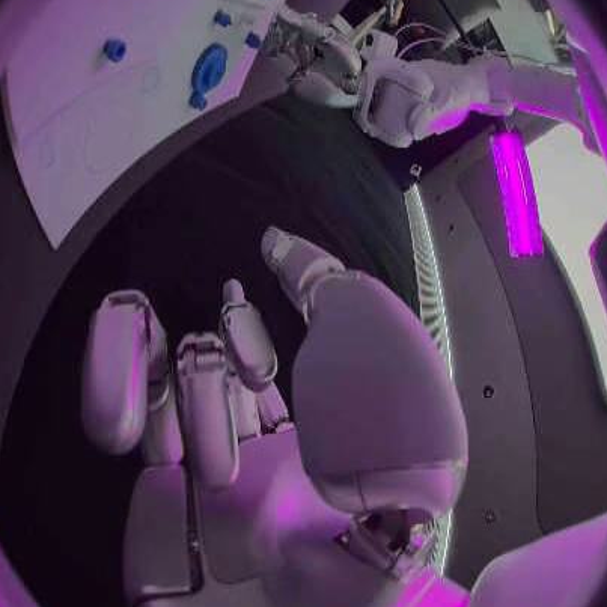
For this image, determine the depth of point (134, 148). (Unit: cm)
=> 16.3 centimetres
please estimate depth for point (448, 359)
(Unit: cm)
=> 120.3 centimetres
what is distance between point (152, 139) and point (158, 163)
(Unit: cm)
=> 7.5 centimetres
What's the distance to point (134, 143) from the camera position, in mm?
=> 159 millimetres
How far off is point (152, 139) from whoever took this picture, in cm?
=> 18.5 centimetres
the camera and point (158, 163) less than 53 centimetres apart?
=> yes
